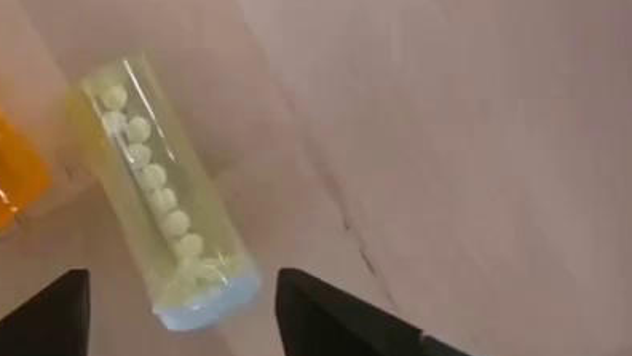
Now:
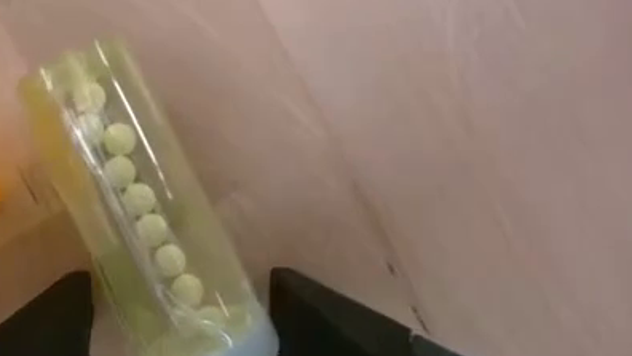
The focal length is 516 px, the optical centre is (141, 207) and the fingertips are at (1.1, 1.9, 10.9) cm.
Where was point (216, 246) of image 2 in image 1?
[213, 211]
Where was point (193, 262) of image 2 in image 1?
[195, 224]
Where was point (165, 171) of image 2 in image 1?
[174, 153]
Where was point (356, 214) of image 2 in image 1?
[319, 181]
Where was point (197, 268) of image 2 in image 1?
[198, 228]
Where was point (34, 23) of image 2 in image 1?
[59, 21]
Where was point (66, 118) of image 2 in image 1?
[98, 115]
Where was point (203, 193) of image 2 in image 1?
[203, 170]
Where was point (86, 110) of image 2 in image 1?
[112, 108]
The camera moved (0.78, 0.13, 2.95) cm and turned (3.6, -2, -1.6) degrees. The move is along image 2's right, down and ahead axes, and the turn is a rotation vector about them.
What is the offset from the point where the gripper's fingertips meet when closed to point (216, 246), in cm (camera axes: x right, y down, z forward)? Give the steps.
Match in image 1: (213, 211)
Lens distortion: small
Without the rotation = (213, 211) rotated by (-3.6, 2, 1.6) degrees = (231, 246)
Parallax in x = 231 - 216 = 15 px
Pixels from centre = 231 - 141 = 90 px
Depth = (focal length × move right - pixels from centre × move ahead) / parallax = (516 × 0.78 - 90 × 2.95) / 15 = (402.48 - 265.5) / 15 = 136.98 / 15 = 9.1 cm
Right of the camera = (x - centre x) × depth / focal length = (216 - 141) × 9.1 / 516 = 1.3 cm
Down from the camera = (y - centre y) × depth / focal length = (246 - 207) × 9.1 / 516 = 0.7 cm
From the fingertips = (right, down, depth) - fingertips = (1.3, 0.7, 9.1) - (1.1, 1.9, 10.9) = (0.2, -1.2, -1.8) cm
Between the fingers? maybe
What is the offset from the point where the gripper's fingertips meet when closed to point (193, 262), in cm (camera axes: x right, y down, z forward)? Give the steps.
Match in image 1: (195, 224)
Lens distortion: small
Without the rotation = (195, 224) rotated by (-3.6, 2, 1.6) degrees = (213, 258)
Parallax in x = 213 - 193 = 20 px
Pixels from centre = 213 - 141 = 72 px
Depth = (focal length × move right - pixels from centre × move ahead) / parallax = (516 × 0.78 - 72 × 2.95) / 20 = (402.48 - 212.4) / 20 = 190.08 / 20 = 9.5 cm
Right of the camera = (x - centre x) × depth / focal length = (193 - 141) × 9.5 / 516 = 1.0 cm
Down from the camera = (y - centre y) × depth / focal length = (262 - 207) × 9.5 / 516 = 1.0 cm
From the fingertips = (right, down, depth) - fingertips = (1.0, 1.0, 9.5) - (1.1, 1.9, 10.9) = (-0.1, -0.9, -1.4) cm
Between the fingers? maybe
